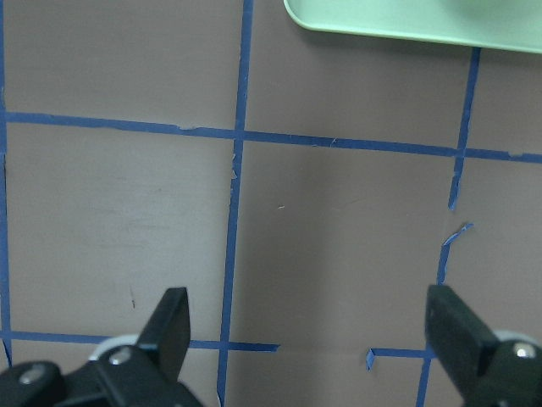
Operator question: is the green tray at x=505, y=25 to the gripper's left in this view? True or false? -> False.
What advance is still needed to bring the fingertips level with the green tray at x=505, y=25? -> 11.5in.
